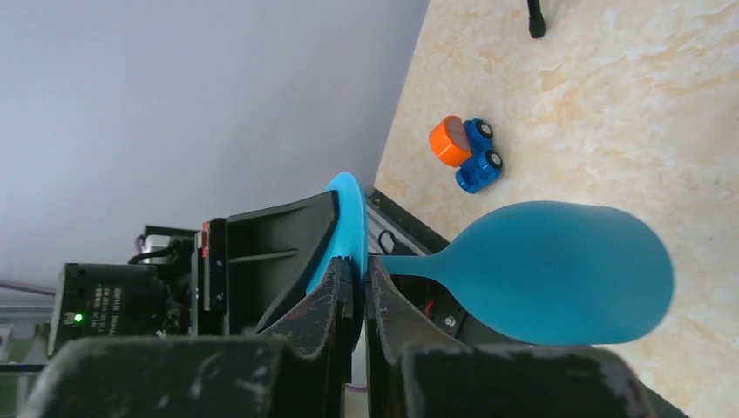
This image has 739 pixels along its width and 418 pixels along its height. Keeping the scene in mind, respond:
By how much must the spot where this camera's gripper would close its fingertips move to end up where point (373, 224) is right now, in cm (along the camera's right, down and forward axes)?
(1.1, 0.4, 59.2)

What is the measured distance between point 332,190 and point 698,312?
31.8 cm

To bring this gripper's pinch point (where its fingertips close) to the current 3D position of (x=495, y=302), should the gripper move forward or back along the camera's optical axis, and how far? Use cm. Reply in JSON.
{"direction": "forward", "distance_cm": 2.6}

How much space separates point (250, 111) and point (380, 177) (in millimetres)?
270

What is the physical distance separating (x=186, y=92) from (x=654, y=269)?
66.3 centimetres

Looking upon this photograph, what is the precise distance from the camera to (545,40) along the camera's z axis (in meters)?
0.452

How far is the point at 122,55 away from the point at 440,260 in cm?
62.3

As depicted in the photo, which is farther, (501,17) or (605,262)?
(501,17)

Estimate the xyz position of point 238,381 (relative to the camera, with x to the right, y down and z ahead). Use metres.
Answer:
(-0.011, 0.014, 0.031)

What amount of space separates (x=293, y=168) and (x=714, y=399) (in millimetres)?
662

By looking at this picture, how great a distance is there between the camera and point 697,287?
0.297 meters

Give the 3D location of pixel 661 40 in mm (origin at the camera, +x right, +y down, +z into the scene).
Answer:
(268, -158, 343)

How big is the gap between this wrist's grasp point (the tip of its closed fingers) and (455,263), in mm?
52

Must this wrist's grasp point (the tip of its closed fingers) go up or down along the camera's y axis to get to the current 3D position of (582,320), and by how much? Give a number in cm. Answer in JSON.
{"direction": "down", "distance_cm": 3.2}

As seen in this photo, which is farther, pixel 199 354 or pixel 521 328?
pixel 521 328

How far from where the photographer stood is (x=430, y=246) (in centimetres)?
59.5

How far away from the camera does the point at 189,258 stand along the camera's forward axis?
298 millimetres

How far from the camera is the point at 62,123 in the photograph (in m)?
0.566

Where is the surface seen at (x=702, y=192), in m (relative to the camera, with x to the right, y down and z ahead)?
(0.270, -0.015, 0.302)

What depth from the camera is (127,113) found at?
0.596m

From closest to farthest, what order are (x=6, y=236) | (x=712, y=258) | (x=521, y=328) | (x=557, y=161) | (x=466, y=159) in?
(x=521, y=328) → (x=712, y=258) → (x=557, y=161) → (x=466, y=159) → (x=6, y=236)

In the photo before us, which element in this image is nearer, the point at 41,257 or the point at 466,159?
the point at 466,159

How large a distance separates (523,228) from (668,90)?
268 millimetres

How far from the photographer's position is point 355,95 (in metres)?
0.745

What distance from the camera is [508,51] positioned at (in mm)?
500

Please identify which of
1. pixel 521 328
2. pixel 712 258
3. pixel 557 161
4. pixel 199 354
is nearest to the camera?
pixel 199 354

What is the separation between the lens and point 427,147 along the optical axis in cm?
62.7
